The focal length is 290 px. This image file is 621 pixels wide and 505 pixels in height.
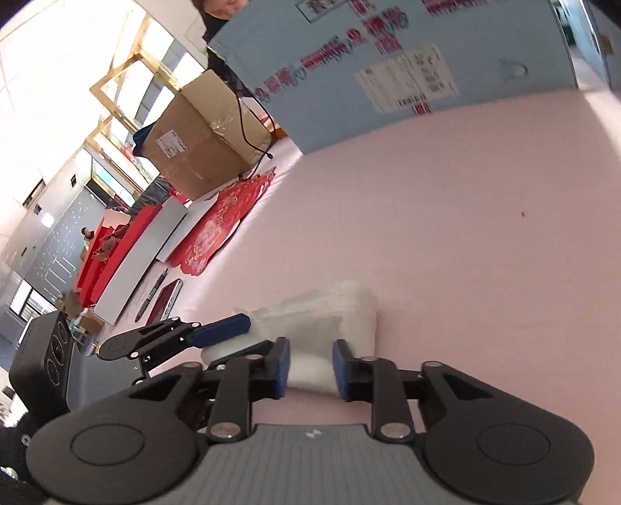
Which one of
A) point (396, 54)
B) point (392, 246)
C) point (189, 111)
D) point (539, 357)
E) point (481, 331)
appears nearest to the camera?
point (539, 357)

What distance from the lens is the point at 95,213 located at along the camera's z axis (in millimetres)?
5251

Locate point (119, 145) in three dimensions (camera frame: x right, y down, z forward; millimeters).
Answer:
(-3119, -2112, 3600)

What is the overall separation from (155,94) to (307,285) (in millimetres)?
4159

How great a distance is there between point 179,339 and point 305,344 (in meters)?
0.12

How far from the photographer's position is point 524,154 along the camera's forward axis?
0.624 ft

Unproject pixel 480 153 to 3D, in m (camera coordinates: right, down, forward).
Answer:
(0.160, -0.117, 0.226)

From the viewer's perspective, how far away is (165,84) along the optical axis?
2445 mm

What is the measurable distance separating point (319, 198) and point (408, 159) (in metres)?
0.12

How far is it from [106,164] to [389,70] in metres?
4.91

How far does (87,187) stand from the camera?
16.366 feet

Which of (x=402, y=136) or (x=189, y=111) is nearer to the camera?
(x=402, y=136)

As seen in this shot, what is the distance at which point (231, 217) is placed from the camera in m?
0.51

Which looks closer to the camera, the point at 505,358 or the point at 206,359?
the point at 505,358

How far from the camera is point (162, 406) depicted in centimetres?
6.0

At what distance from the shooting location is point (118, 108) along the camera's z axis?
2.28m

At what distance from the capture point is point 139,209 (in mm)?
2099

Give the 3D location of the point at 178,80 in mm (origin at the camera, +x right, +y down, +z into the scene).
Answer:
(-1504, -2196, 2463)

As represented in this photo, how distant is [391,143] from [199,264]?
35.8cm

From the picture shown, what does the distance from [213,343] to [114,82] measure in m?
4.04

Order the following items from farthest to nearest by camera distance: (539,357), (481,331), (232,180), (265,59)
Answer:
(232,180) > (265,59) > (481,331) > (539,357)

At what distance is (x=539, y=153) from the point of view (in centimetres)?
17.8
